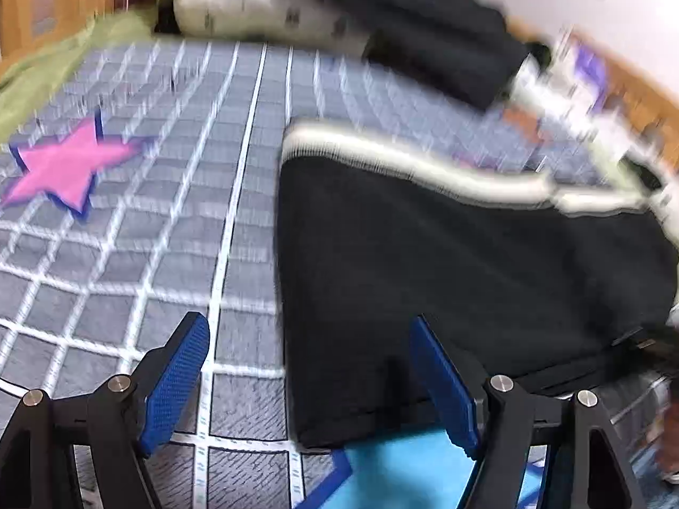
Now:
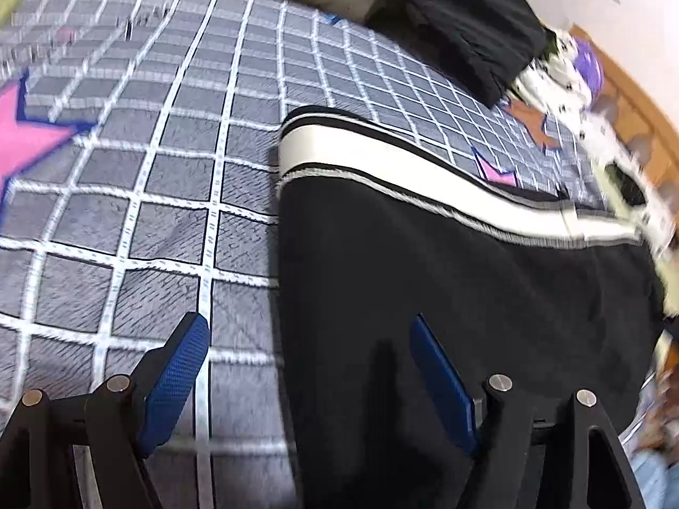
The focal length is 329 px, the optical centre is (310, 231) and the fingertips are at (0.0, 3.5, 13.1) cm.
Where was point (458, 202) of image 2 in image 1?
[425, 175]
